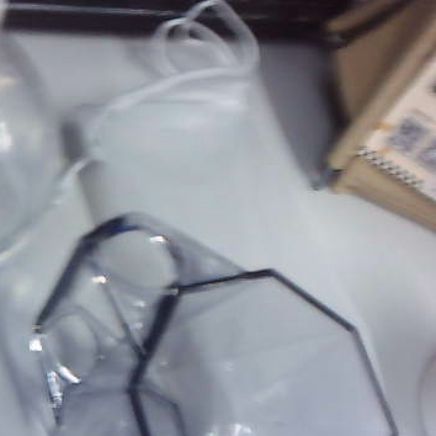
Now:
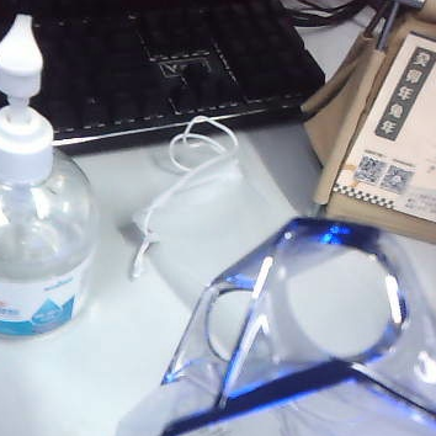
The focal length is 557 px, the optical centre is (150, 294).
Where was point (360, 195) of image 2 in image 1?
[388, 165]
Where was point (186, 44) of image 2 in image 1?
out of view
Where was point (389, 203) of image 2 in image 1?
[418, 183]
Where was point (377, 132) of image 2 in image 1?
out of view
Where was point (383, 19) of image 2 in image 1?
out of view
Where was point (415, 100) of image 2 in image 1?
out of view
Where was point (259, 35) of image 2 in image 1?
out of view
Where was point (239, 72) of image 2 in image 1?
out of view
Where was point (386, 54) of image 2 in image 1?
out of view
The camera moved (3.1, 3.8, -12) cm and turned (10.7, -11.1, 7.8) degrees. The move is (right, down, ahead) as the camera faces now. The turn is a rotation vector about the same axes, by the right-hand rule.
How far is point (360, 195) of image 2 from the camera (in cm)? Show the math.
Match in image 1: (388, 165)
Lens distortion: small
Without the rotation = (388, 165) rotated by (-10.7, 11.1, -7.8) degrees = (503, 223)
Parallax in x = 503 - 360 = 143 px
Pixels from centre = 503 - 150 = 353 px
Depth = (focal length × move right - pixels from centre × move ahead) / parallax = (557 × 3.1 - 353 × (-12)) / 143 = (1726.7 - (-4236)) / 143 = 5962.7 / 143 = 41.7 cm
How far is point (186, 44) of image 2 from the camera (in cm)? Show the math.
Match in image 1: out of view, so can't triangulate
Estimated depth ≈ 45.9 cm
